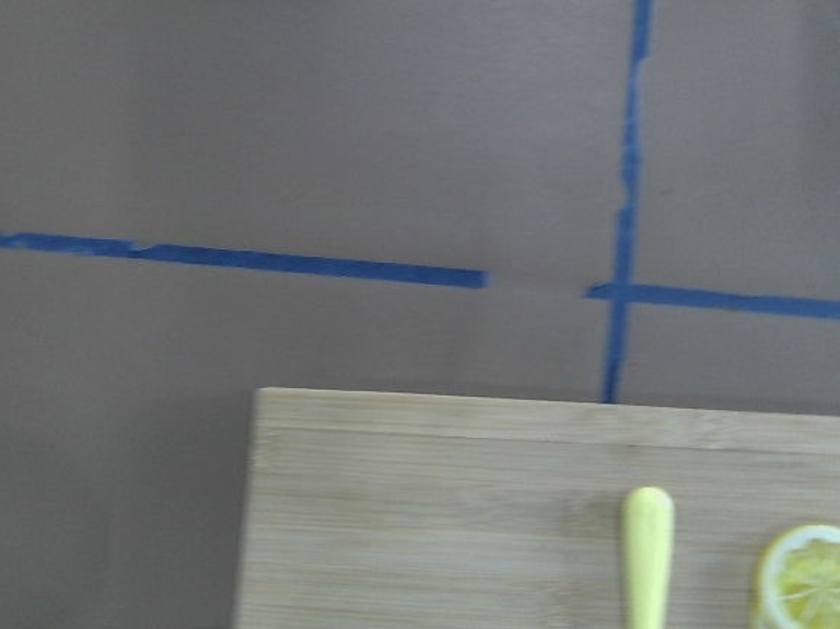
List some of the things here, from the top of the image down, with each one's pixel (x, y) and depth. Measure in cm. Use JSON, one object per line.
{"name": "wooden cutting board", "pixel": [365, 510], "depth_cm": 34.3}
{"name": "yellow-green handle utensil", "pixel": [647, 512], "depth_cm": 33.0}
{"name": "lemon slice", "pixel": [798, 577], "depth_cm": 32.6}

